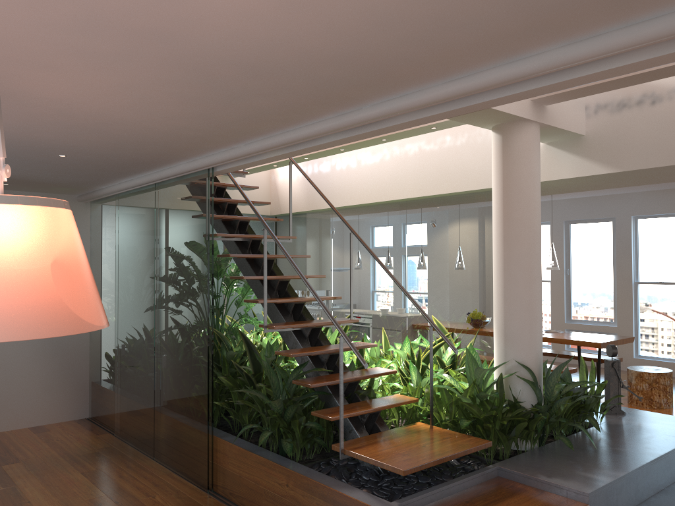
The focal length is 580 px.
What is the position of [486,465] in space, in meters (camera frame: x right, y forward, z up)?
(0.94, 3.69, -1.34)

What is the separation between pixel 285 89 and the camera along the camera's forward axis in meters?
2.52

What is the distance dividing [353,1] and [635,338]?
8596 millimetres

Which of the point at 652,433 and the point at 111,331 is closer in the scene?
the point at 652,433

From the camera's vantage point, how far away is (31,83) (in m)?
2.42

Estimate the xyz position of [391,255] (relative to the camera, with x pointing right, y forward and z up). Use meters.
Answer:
(0.58, 6.20, -0.03)

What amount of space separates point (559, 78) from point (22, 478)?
4.54 m

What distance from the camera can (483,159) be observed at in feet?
16.9

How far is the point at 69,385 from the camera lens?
19.9 feet

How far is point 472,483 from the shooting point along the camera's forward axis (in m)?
3.38

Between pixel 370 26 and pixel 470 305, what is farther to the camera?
pixel 470 305

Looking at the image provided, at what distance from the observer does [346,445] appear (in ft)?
11.3

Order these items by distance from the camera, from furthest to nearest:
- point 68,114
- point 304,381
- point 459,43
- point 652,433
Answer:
1. point 652,433
2. point 304,381
3. point 68,114
4. point 459,43

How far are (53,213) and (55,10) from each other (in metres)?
1.03

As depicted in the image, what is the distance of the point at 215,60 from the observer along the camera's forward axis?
85.1 inches

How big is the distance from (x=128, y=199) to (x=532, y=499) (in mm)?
4060

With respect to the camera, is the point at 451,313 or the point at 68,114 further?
the point at 451,313

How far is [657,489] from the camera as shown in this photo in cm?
368

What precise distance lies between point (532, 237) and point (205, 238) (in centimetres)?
228

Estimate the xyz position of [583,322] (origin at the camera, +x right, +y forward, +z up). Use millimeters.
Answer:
(3949, 9401, -1118)

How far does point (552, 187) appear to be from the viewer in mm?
5069

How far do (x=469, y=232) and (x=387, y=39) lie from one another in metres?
3.67

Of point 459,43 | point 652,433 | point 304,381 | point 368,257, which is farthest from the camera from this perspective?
point 368,257
